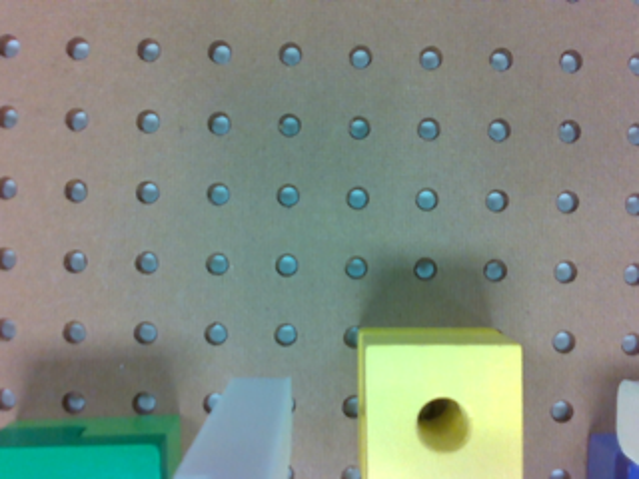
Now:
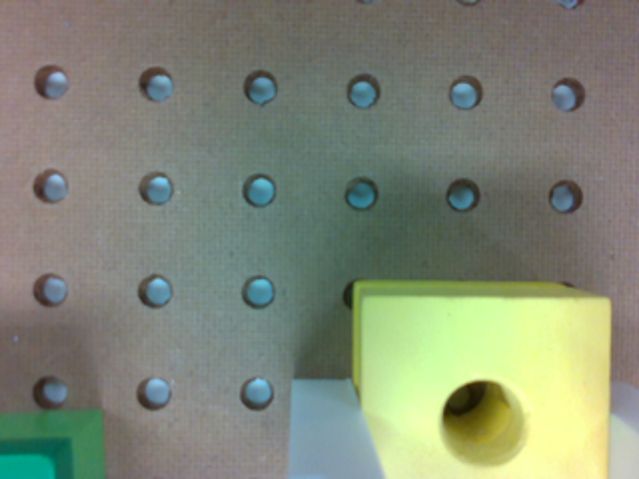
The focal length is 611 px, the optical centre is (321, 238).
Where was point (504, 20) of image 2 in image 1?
[453, 151]
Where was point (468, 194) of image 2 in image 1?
[429, 267]
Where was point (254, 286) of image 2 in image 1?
[283, 330]
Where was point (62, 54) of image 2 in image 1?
[155, 173]
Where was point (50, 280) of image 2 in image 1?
[145, 326]
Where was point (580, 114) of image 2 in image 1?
[505, 214]
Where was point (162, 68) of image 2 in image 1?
[222, 183]
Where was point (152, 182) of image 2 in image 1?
[214, 258]
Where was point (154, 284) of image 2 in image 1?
[215, 328]
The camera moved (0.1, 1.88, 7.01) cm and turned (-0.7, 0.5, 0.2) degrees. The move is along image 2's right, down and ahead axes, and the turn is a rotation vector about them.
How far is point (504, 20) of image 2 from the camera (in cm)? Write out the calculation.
Match in image 1: (453, 151)
Lens distortion: small
Without the rotation = (453, 151) rotated by (0.7, -0.5, -0.2) degrees = (447, 143)
Shift in y = 143 − 20 = 123 px
Pixels from centre = 143 − 238 = -95 px
Depth = (focal length × move down − pixels from centre × move ahead) ÷ shift = (611 × 1.88 − (-95) × 7.01) ÷ 123 = (1148.68 − (-665.95)) ÷ 123 = 1814.63 ÷ 123 = 14.8 cm
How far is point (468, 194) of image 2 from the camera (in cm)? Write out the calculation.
Match in image 1: (429, 267)
Lens distortion: small
Without the rotation = (429, 267) rotated by (0.7, -0.5, -0.2) degrees = (424, 259)
Shift in y = 259 − 194 = 65 px
Pixels from centre = 259 − 238 = 21 px
Depth = (focal length × move down − pixels from centre × move ahead) ÷ shift = (611 × 1.88 − 21 × 7.01) ÷ 65 = (1148.68 − 147.21) ÷ 65 = 1001.47 ÷ 65 = 15.4 cm
